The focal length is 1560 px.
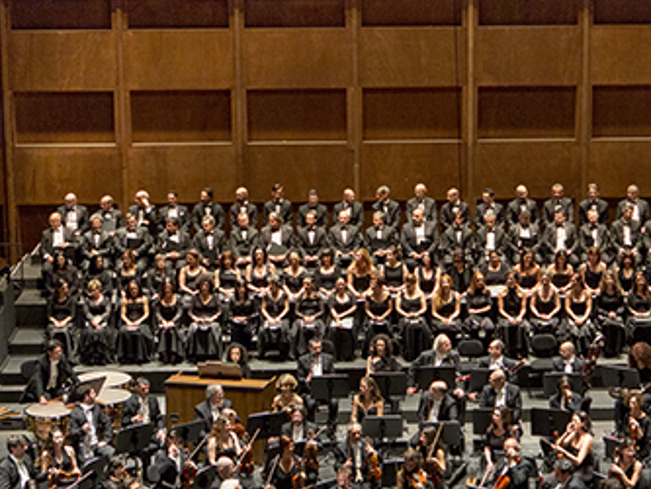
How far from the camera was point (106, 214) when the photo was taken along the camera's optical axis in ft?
64.1

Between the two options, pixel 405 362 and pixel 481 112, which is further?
pixel 481 112

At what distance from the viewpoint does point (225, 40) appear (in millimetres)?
21259

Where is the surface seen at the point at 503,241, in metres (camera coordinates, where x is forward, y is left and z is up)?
(19.23, -2.19, 0.04)

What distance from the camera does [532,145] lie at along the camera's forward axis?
2149 centimetres

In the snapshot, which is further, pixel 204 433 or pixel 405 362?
pixel 405 362

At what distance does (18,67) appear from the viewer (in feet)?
69.5

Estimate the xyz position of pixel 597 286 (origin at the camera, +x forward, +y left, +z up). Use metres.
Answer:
(18.23, -3.19, -0.49)

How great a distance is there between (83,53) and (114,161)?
4.92ft

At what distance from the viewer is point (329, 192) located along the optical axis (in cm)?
2164

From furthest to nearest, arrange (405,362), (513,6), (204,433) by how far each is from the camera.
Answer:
(513,6)
(405,362)
(204,433)

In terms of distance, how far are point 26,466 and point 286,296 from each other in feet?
17.4

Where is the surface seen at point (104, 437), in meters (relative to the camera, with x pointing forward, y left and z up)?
(15.32, 2.15, -1.88)

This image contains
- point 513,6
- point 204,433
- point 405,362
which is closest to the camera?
point 204,433

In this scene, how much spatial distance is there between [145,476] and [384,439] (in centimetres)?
225

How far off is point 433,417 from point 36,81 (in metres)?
8.66

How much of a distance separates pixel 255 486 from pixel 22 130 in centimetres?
960

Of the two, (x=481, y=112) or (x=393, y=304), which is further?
(x=481, y=112)

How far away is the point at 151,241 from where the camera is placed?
1940 centimetres

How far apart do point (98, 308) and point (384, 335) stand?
11.0 ft

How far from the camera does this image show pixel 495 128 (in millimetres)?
21552

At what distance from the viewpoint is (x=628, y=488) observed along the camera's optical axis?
43.2 feet

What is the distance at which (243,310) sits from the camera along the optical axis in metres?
18.1
